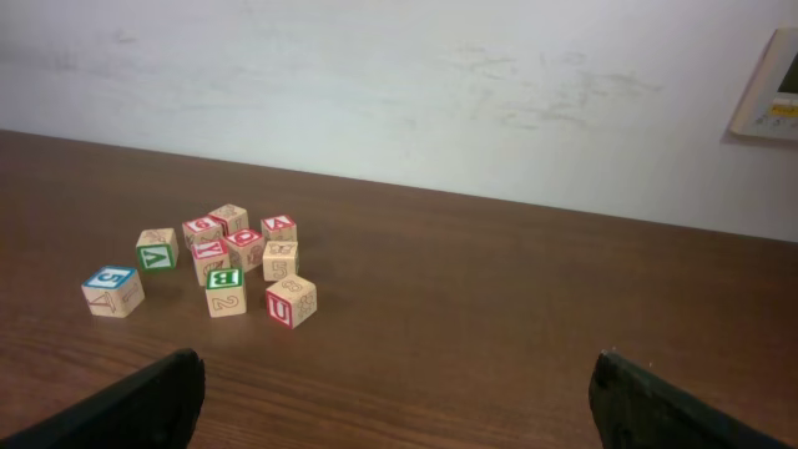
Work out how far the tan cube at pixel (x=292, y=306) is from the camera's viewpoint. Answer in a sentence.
The camera depth at the tan cube at pixel (x=292, y=306) is 0.338 m.

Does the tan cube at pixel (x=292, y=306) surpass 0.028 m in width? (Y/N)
Y

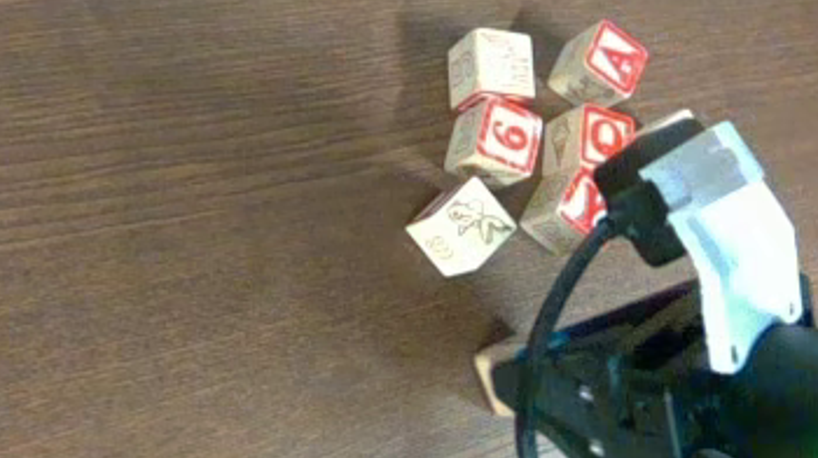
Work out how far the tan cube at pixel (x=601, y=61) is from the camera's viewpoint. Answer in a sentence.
The camera depth at the tan cube at pixel (x=601, y=61) is 0.370 m.

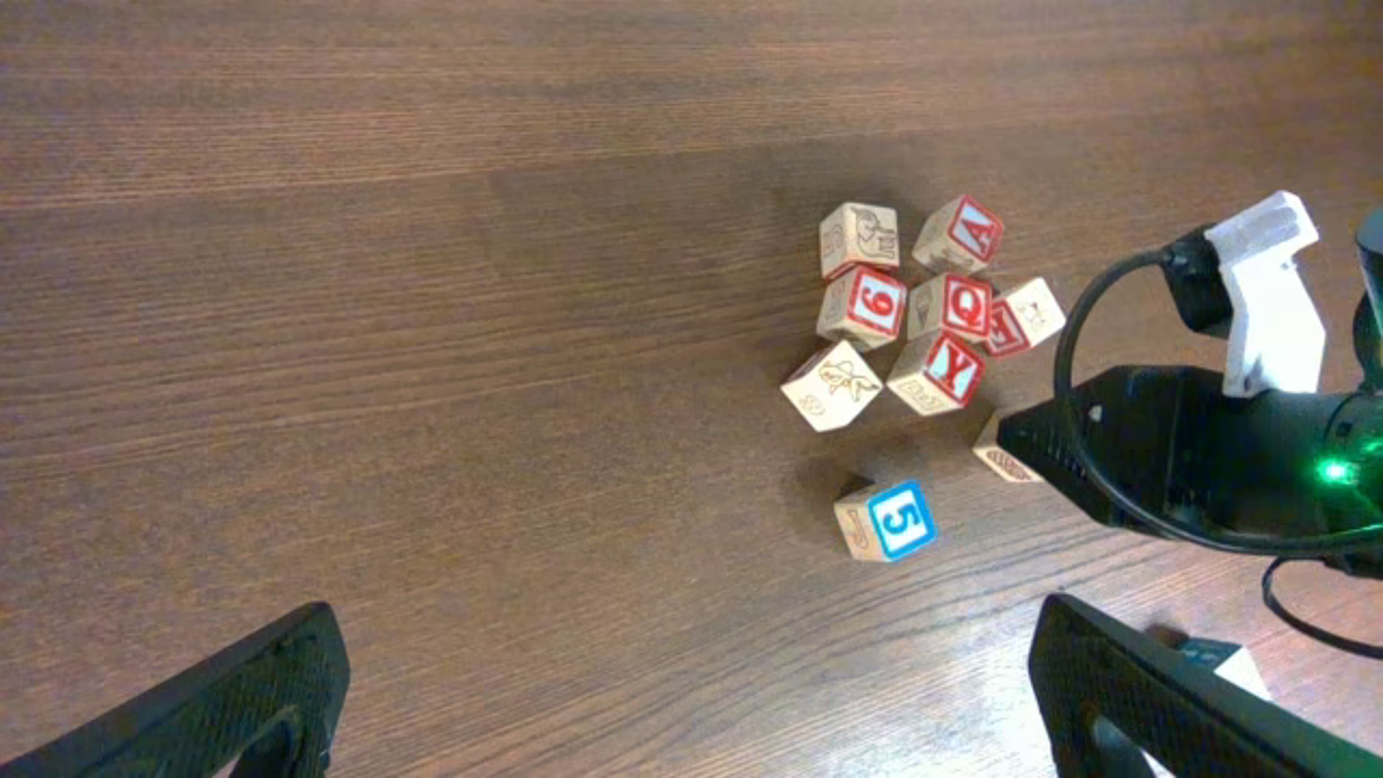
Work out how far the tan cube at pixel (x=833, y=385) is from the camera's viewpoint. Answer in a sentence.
The camera depth at the tan cube at pixel (x=833, y=385) is 0.329 m.

